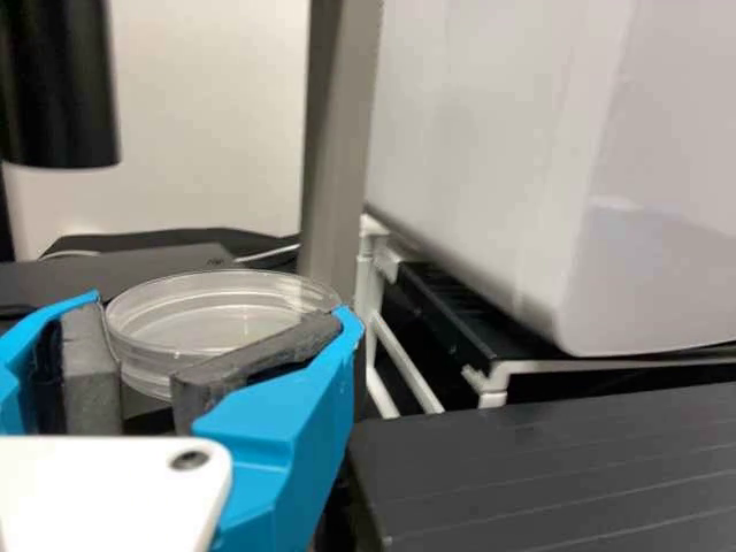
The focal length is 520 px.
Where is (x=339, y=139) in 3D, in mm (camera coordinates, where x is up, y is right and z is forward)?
(69, -13, 268)

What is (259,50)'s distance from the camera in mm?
785

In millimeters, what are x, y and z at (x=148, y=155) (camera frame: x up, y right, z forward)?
(176, -325, 780)

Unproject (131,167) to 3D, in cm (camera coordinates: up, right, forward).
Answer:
(15.8, -35.0, 77.9)

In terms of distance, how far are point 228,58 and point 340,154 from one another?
1.954 ft

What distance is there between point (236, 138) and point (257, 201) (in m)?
0.104

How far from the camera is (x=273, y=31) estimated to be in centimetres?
78.3

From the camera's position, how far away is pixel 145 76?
2.457 ft

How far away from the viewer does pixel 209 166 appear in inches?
31.89

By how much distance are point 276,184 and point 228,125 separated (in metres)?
0.116

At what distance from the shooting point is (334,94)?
263mm

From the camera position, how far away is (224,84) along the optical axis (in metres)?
0.783

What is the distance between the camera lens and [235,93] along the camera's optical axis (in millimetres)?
790

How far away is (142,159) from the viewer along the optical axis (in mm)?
779

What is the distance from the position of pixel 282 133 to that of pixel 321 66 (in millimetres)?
583

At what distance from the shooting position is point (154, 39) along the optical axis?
0.738 meters
